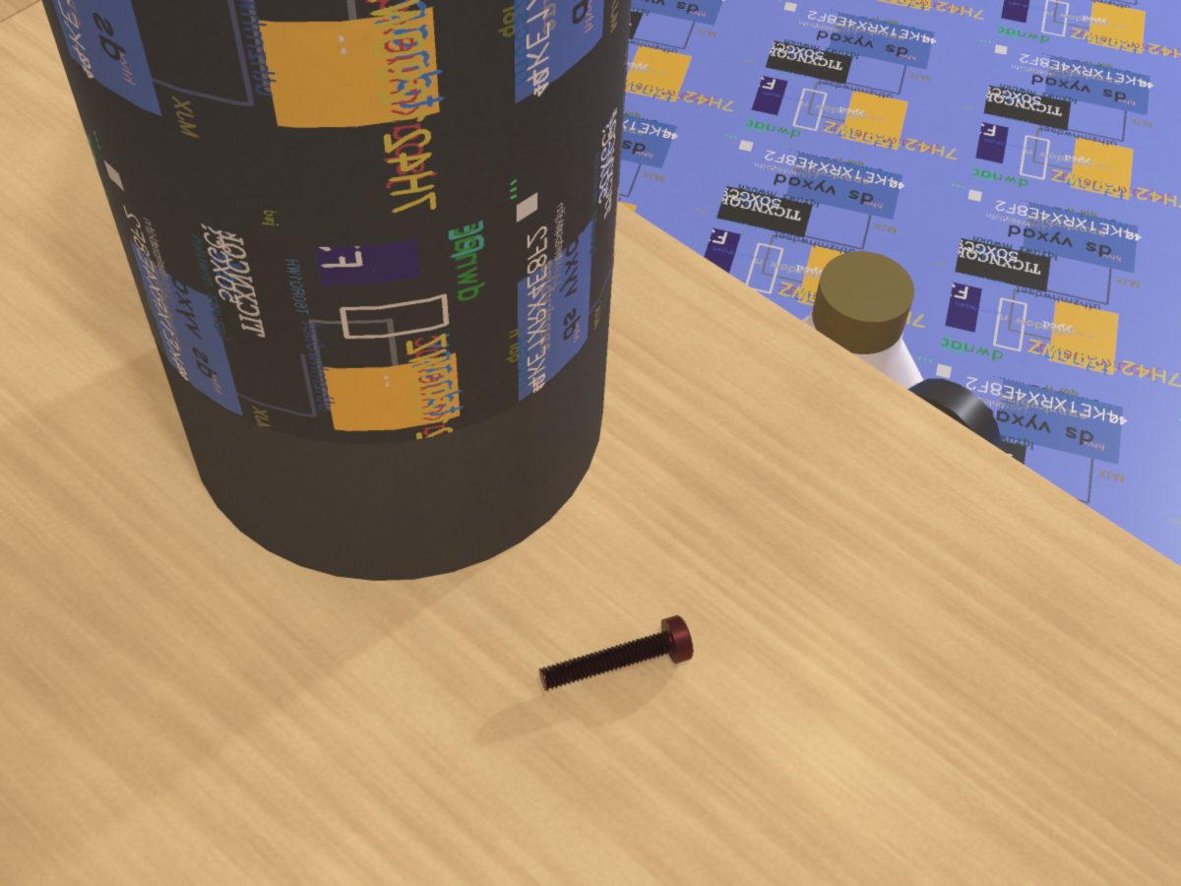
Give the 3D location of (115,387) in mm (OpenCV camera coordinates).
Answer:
(-88, -10, 268)

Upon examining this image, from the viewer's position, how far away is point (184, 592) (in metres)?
0.24

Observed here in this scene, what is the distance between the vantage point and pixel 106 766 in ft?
0.74

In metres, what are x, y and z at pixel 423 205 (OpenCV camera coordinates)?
(-0.020, -0.029, 0.176)

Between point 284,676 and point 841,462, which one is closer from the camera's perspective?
point 284,676

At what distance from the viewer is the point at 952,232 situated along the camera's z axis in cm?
90.5

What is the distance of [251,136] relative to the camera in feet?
0.54

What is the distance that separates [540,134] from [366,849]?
0.363 ft

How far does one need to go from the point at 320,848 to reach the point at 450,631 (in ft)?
0.14

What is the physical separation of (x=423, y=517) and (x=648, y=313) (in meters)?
0.07

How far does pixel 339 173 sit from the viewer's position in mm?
169

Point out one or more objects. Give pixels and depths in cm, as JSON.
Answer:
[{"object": "bolt", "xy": [623, 655], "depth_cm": 23.3}]

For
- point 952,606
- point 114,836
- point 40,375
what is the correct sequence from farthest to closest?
point 40,375 → point 952,606 → point 114,836

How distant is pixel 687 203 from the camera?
91.3 centimetres

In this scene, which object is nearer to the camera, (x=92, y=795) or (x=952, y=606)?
(x=92, y=795)

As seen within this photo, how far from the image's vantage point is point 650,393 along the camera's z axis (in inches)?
10.67

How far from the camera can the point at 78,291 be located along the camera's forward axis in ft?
0.92

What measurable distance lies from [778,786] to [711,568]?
4.0 cm
